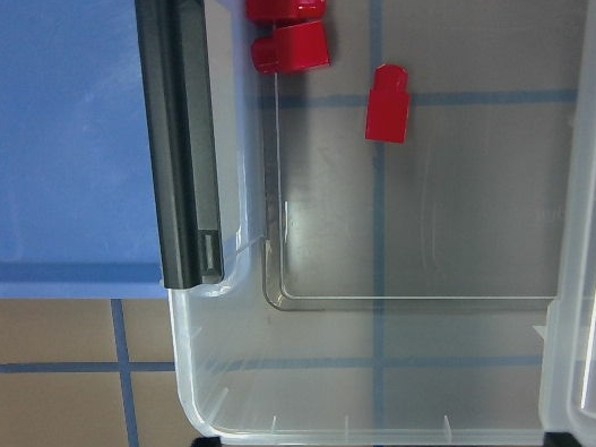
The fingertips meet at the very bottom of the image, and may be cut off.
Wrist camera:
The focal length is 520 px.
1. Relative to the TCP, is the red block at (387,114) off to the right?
yes
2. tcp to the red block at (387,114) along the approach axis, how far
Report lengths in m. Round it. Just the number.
0.25
